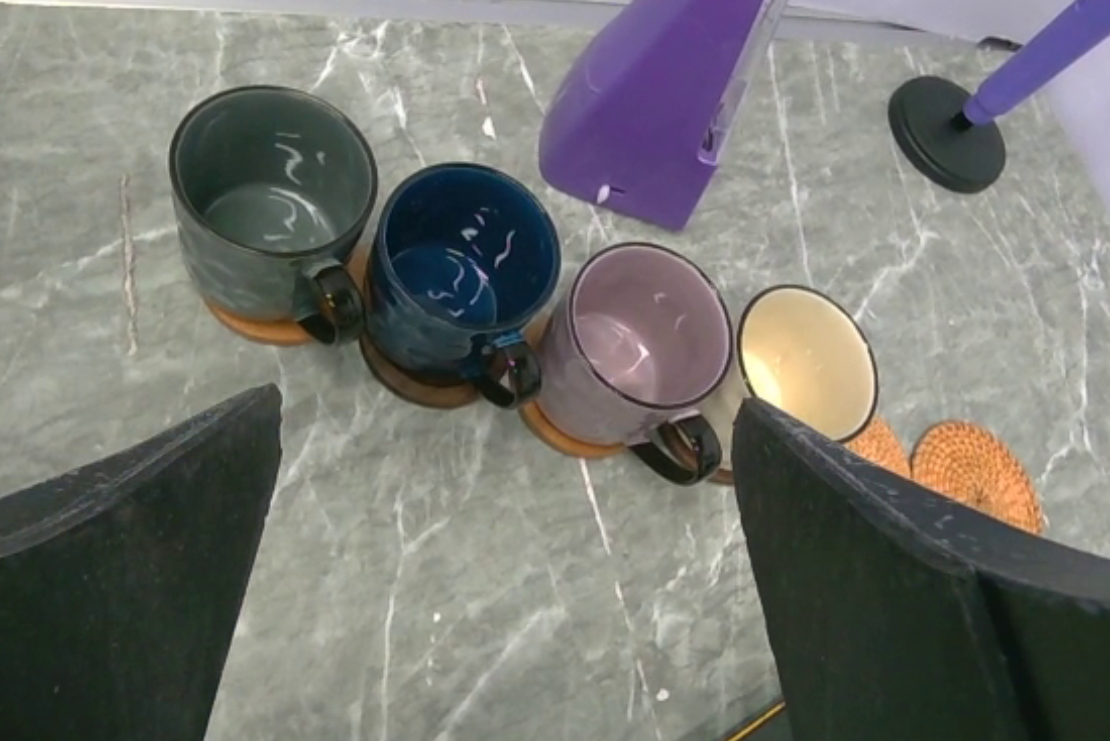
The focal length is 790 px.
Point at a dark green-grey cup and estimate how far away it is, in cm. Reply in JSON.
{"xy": [271, 170], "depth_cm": 40.9}
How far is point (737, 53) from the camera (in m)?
0.419
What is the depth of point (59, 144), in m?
0.424
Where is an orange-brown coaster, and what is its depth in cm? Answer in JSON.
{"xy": [963, 463], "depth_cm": 54.0}
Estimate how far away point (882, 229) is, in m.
0.618
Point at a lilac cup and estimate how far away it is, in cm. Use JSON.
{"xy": [634, 348], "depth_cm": 45.9}
